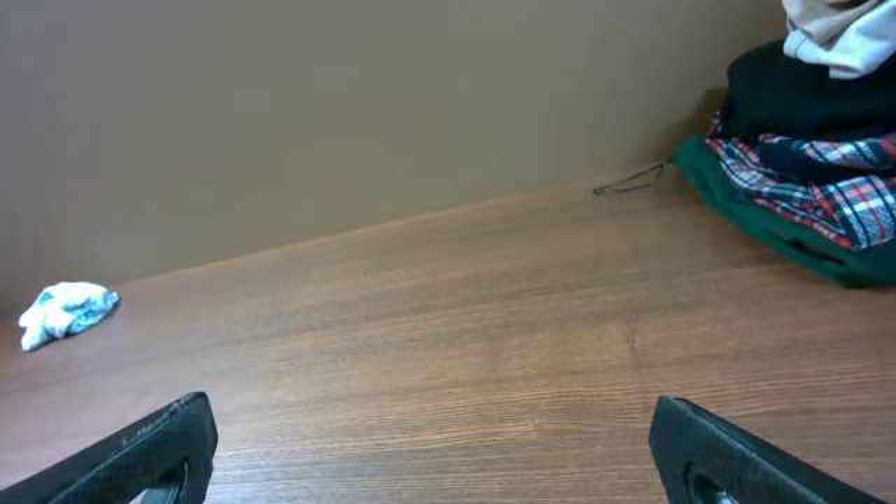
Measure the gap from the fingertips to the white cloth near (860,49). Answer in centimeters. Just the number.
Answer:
38.2
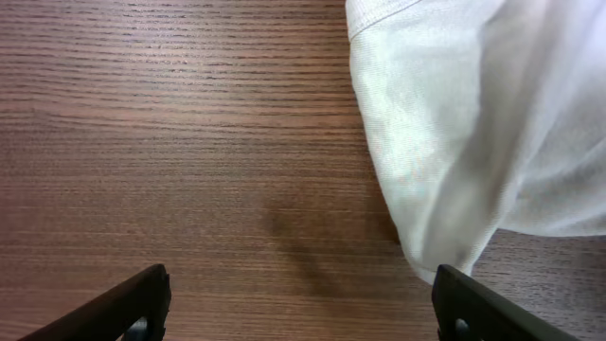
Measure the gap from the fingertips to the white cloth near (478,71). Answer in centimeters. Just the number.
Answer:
11.1
